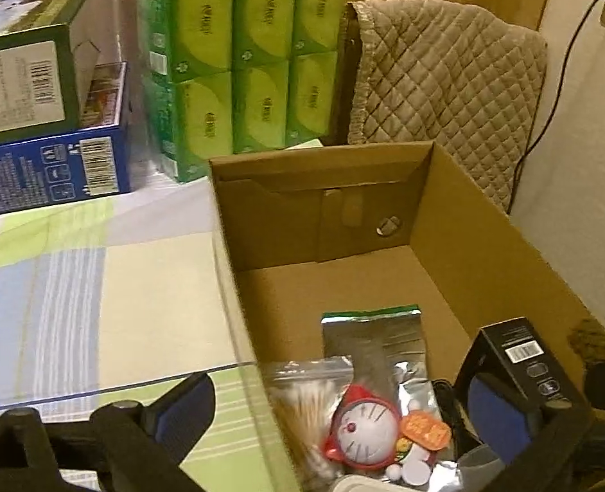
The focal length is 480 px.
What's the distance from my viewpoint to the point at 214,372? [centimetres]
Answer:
37.7 cm, roughly.
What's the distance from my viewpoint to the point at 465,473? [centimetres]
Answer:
26.9 cm, roughly.
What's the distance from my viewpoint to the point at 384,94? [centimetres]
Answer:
71.5 cm, roughly.
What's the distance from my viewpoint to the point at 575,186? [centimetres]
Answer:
78.1 cm, roughly.
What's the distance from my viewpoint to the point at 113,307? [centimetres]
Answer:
41.9 cm, roughly.
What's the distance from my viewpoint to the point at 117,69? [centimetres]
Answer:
61.8 cm, roughly.
